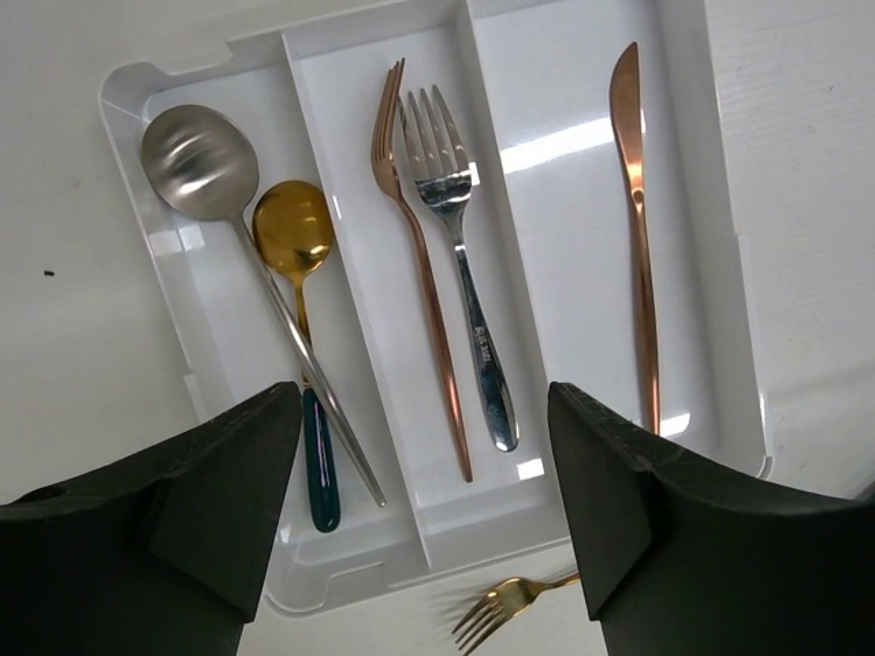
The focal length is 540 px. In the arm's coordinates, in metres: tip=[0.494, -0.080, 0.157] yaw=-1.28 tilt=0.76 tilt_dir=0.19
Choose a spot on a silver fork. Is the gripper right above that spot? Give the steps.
Silver fork: pixel (465, 274)
Where the gripper would land: (407, 333)
Offset right in the image ≈ 0.030 m
Offset up in the image ≈ 0.031 m
Image right, in the arm's axes = (cos(yaw), sin(yaw)) = (cos(-1.28), sin(-1.28)) = (0.287, -0.958)
Image up, in the arm's axes = (-sin(yaw), cos(yaw)) = (0.958, 0.287)
Move = offset right × image right + offset up × image up = 0.030 × (0.287, -0.958) + 0.031 × (0.958, 0.287) = (0.038, -0.020) m
New position = tip + move = (0.494, -0.080) + (0.038, -0.020) = (0.532, -0.100) m
Distance to move = √(0.038² + (-0.020)²) = 0.043 m
Lined up (within 0.02 m)? 0.043 ≥ 0.02, so no
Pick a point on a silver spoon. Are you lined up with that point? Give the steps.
Silver spoon: pixel (198, 161)
Where the gripper would land: (407, 333)
Offset right in the image ≈ -0.092 m
Offset up in the image ≈ 0.082 m
Image right, in the arm's axes = (cos(yaw), sin(yaw)) = (cos(-1.28), sin(-1.28)) = (0.287, -0.958)
Image up, in the arm's axes = (-sin(yaw), cos(yaw)) = (0.958, 0.287)
Move = offset right × image right + offset up × image up = -0.092 × (0.287, -0.958) + 0.082 × (0.958, 0.287) = (0.052, 0.112) m
New position = tip + move = (0.494, -0.080) + (0.052, 0.112) = (0.546, 0.032) m
Distance to move = √(0.052² + 0.112²) = 0.123 m
Lined up (within 0.02 m)? 0.123 ≥ 0.02, so no
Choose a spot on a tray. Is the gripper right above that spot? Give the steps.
Tray: pixel (137, 96)
Where the gripper would land: (407, 333)
Offset right in the image ≈ -0.117 m
Offset up in the image ≈ 0.110 m
Image right, in the arm's axes = (cos(yaw), sin(yaw)) = (cos(-1.28), sin(-1.28)) = (0.287, -0.958)
Image up, in the arm's axes = (-sin(yaw), cos(yaw)) = (0.958, 0.287)
Move = offset right × image right + offset up × image up = -0.117 × (0.287, -0.958) + 0.110 × (0.958, 0.287) = (0.072, 0.144) m
New position = tip + move = (0.494, -0.080) + (0.072, 0.144) = (0.566, 0.064) m
Distance to move = √(0.072² + 0.144²) = 0.161 m
Lined up (within 0.02 m)? 0.161 ≥ 0.02, so no
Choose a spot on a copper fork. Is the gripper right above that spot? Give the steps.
Copper fork: pixel (431, 301)
Where the gripper would land: (407, 333)
Offset right in the image ≈ 0.012 m
Offset up in the image ≈ 0.017 m
Image right, in the arm's axes = (cos(yaw), sin(yaw)) = (cos(-1.28), sin(-1.28)) = (0.287, -0.958)
Image up, in the arm's axes = (-sin(yaw), cos(yaw)) = (0.958, 0.287)
Move = offset right × image right + offset up × image up = 0.012 × (0.287, -0.958) + 0.017 × (0.958, 0.287) = (0.020, -0.007) m
New position = tip + move = (0.494, -0.080) + (0.020, -0.007) = (0.514, -0.087) m
Distance to move = √(0.020² + (-0.007)²) = 0.021 m
Lined up (within 0.02 m)? 0.021 ≥ 0.02, so no
